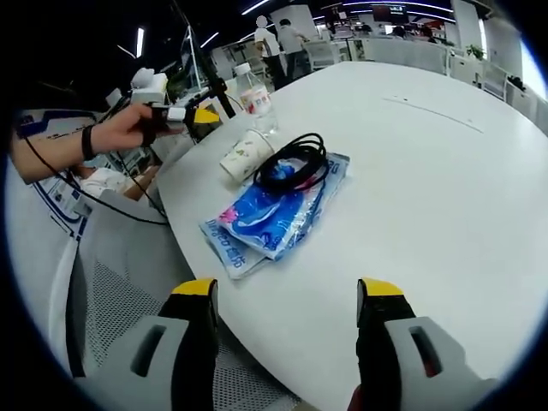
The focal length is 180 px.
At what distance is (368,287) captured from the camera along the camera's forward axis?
86 mm

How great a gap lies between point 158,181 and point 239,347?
521mm

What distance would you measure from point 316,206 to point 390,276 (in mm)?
119

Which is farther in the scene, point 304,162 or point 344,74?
point 344,74

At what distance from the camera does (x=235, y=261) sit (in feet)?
0.651

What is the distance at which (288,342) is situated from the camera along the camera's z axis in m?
0.136

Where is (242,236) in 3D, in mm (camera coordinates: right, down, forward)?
(-43, 39, 191)

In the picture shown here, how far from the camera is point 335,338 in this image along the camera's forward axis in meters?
0.126

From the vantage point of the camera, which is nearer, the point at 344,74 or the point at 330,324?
the point at 330,324

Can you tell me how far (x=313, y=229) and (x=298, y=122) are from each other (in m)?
0.289

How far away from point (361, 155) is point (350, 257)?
16.9cm

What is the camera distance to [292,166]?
24.6 cm

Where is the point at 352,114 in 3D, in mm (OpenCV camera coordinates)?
(159, -196, 355)

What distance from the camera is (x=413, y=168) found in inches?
8.41

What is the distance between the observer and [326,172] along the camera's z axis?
0.231m

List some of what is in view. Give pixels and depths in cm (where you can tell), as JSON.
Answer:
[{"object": "coiled black cable", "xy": [289, 163]}, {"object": "water bottle", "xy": [254, 97]}, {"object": "blue plastic packet", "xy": [274, 216], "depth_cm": 21.7}, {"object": "paper cup", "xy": [241, 155], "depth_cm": 28.2}]

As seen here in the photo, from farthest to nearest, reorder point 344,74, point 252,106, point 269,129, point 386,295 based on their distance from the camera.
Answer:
1. point 344,74
2. point 269,129
3. point 252,106
4. point 386,295

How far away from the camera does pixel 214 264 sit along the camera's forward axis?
221mm
